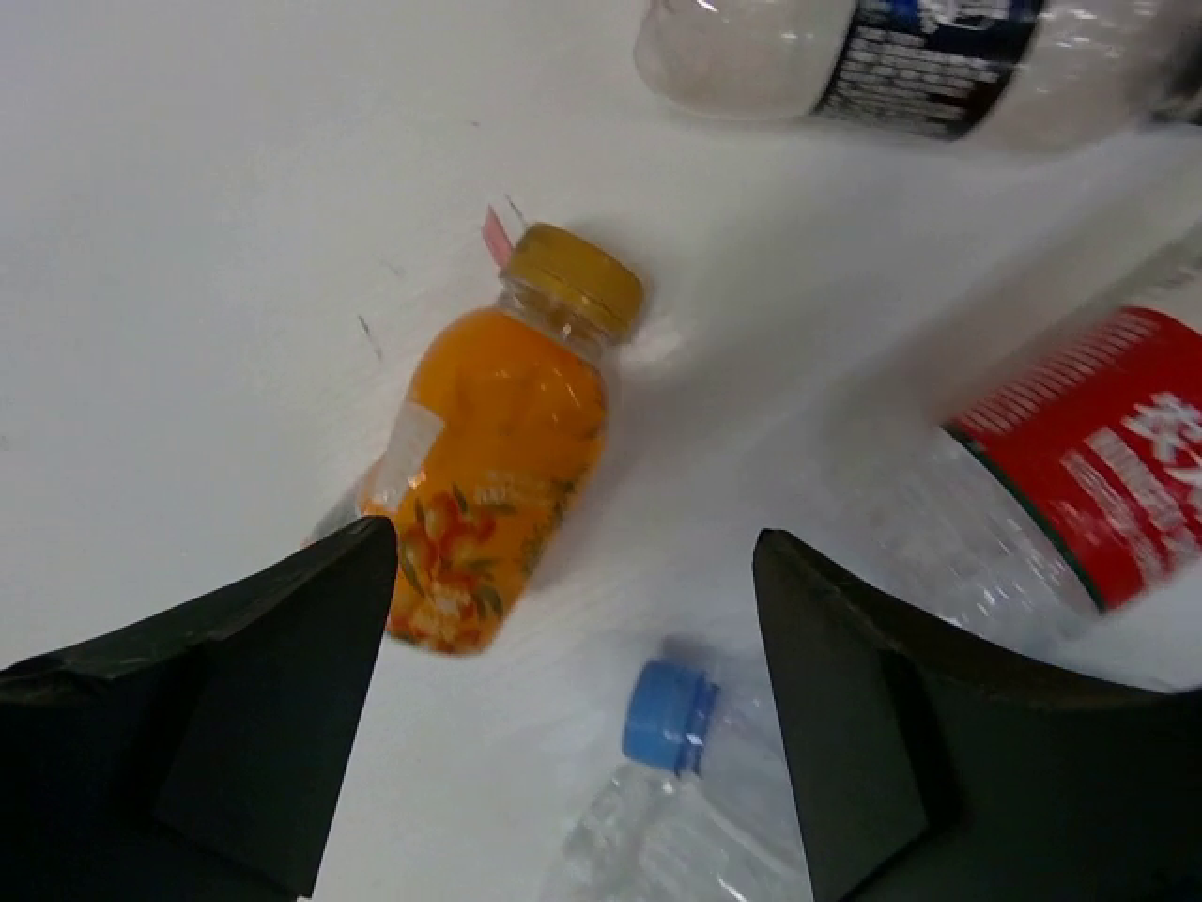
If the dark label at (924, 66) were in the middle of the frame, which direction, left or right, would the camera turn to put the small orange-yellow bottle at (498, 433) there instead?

left

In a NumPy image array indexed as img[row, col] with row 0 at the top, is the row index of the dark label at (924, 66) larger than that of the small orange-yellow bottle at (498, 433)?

no

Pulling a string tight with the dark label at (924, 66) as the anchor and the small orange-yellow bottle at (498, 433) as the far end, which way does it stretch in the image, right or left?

left

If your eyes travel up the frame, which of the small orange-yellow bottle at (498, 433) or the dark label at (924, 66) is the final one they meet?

the dark label

